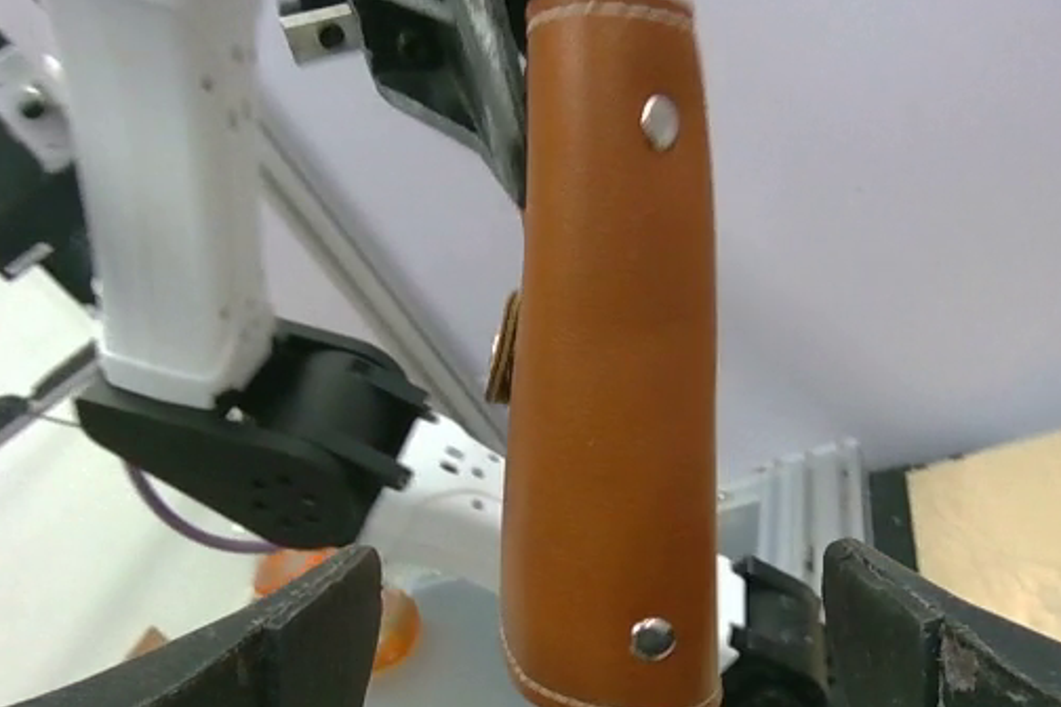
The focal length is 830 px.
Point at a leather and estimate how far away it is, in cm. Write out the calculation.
Pixel: (607, 501)
Endpoints: (514, 359), (714, 357)
Apparent span = sqrt((714 - 514)^2 + (359 - 357)^2) = 200 px
True span: about 3.0 cm
Distance from the camera = focal length * true span / apparent span = 830 * 3.0 / 200 = 12.4 cm
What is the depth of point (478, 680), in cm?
75.4
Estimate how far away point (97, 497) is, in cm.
255.1
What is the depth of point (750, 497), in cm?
74.5
